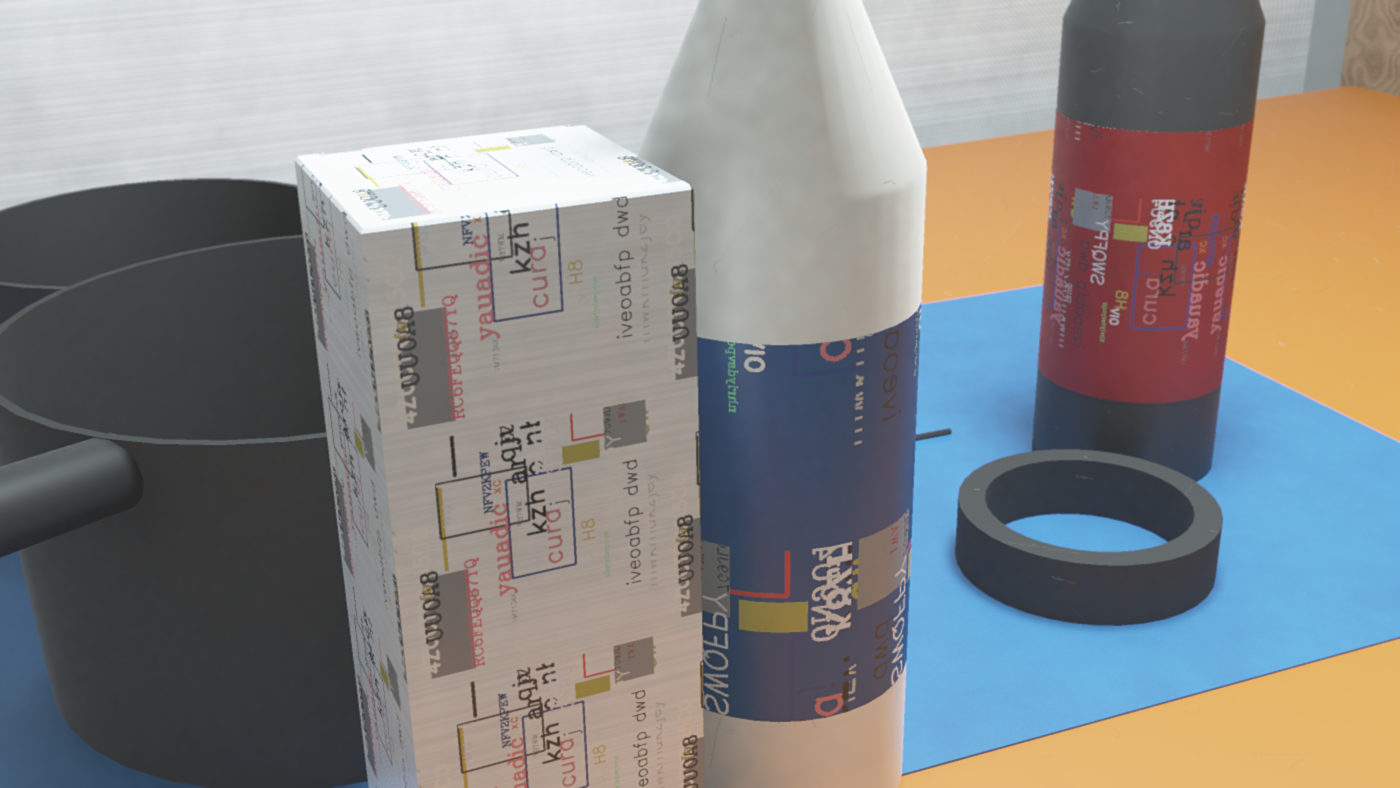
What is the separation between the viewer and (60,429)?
42.8 cm

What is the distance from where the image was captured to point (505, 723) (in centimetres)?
36.2

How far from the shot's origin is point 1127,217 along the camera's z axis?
598mm

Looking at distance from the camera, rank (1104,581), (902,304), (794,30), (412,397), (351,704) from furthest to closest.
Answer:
(1104,581), (351,704), (902,304), (794,30), (412,397)

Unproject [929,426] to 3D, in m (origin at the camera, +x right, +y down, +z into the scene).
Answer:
(0.104, 0.015, 0.704)

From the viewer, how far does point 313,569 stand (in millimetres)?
435

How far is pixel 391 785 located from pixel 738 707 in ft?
0.311

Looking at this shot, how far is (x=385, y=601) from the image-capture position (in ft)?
1.165

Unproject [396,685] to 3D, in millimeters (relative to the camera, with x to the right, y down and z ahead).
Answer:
(-71, 68, 361)

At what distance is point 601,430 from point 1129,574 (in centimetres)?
26.0

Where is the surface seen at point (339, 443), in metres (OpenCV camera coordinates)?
(-0.087, 0.012, 0.376)

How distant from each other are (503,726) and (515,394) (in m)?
0.083

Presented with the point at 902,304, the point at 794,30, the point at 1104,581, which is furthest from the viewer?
the point at 1104,581

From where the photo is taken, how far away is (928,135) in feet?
4.204

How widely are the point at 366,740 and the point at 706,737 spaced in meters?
0.093

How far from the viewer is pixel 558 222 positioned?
0.324 meters

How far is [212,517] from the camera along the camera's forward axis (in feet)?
1.398

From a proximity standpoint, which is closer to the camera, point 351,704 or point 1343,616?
point 351,704

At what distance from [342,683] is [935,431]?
0.326 metres

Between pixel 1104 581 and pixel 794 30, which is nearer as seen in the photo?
pixel 794 30

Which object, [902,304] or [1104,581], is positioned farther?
[1104,581]

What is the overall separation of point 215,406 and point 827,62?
1.080 feet

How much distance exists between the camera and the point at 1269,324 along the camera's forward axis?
82.3 cm
